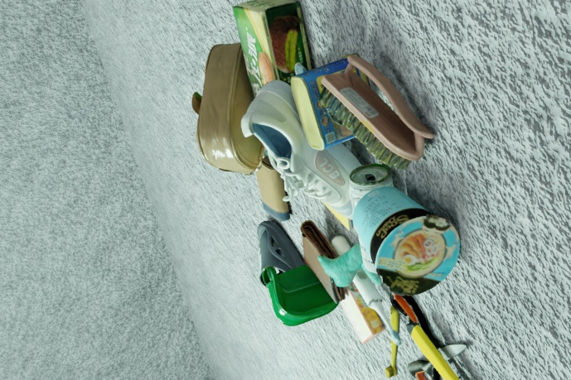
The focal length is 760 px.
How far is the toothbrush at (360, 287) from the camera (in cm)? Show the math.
Opposite edges: (339, 234), (389, 329)
Actual size across the view ≈ 16.9 cm
Size in pixels = sqrt((389 - 339)^2 + (329 - 234)^2) = 107 px
Distance = focal length * actual size / size in pixels = 760 * 16.9 / 107 = 120.0 cm
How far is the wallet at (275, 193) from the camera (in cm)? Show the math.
Opposite edges: (263, 158), (281, 221)
Actual size across the view ≈ 12.6 cm
Size in pixels = sqrt((281 - 263)^2 + (221 - 158)^2) = 66 px
Distance = focal length * actual size / size in pixels = 760 * 12.6 / 66 = 145.1 cm
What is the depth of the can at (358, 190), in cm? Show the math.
Opposite edges: (357, 167), (371, 261)
Actual size across the view ≈ 12.9 cm
Size in pixels = sqrt((371 - 357)^2 + (261 - 167)^2) = 95 px
Distance = focal length * actual size / size in pixels = 760 * 12.9 / 95 = 103.2 cm
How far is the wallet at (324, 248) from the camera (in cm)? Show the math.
Opposite edges: (300, 227), (344, 289)
Actual size across the view ≈ 12.9 cm
Size in pixels = sqrt((344 - 300)^2 + (289 - 227)^2) = 76 px
Distance = focal length * actual size / size in pixels = 760 * 12.9 / 76 = 129.0 cm
